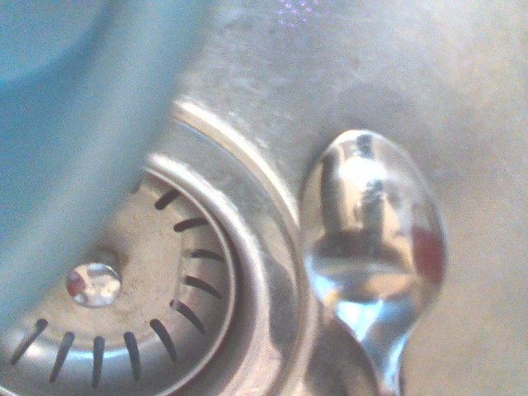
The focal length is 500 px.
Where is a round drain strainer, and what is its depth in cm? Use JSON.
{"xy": [134, 322], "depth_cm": 15.4}
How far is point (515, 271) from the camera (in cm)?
14.8
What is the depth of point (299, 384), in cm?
14.8
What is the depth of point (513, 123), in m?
0.131
